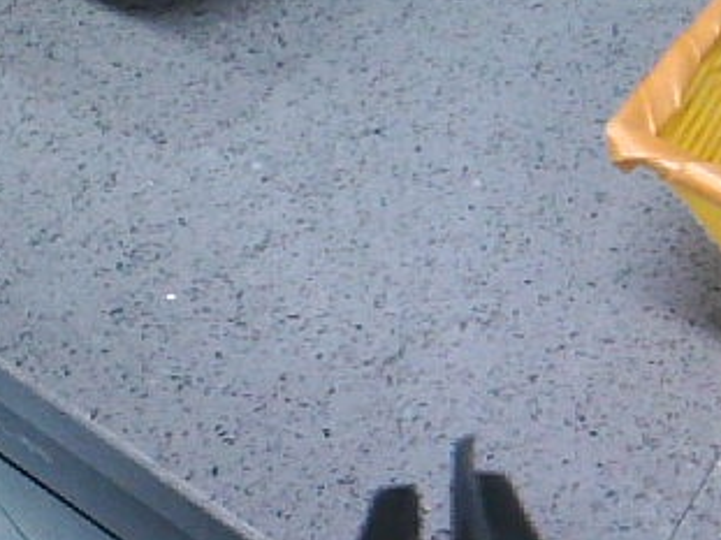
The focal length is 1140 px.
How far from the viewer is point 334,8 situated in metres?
0.47

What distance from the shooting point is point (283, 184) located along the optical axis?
1.350 ft

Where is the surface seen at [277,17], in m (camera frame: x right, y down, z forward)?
(-0.034, -0.103, 0.466)

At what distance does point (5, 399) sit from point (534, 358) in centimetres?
17.5

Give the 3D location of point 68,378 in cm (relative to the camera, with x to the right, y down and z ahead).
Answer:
(-9.2, 3.4, 36.8)

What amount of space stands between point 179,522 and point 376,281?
9.9 centimetres

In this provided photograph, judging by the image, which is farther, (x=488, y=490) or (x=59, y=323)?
(x=59, y=323)

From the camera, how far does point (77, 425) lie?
1.183ft

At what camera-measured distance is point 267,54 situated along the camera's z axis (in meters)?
0.45

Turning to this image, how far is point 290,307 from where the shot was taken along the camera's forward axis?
0.38m

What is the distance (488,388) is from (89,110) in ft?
0.64

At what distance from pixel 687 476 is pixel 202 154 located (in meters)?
0.21

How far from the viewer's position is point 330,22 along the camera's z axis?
463 mm

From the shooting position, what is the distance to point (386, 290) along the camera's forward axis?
380 mm

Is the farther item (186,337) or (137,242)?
(137,242)

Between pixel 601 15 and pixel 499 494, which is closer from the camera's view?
pixel 499 494

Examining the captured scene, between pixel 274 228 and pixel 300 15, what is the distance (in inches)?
4.36

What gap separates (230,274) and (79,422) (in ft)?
0.23

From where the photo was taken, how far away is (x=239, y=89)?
0.44 meters

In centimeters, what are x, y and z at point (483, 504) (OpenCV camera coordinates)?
(1.1, 2.2, 10.6)

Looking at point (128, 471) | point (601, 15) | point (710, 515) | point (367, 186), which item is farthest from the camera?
point (601, 15)

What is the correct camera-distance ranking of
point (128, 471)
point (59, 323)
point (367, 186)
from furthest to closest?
1. point (367, 186)
2. point (59, 323)
3. point (128, 471)

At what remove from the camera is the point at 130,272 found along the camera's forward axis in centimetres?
39.3
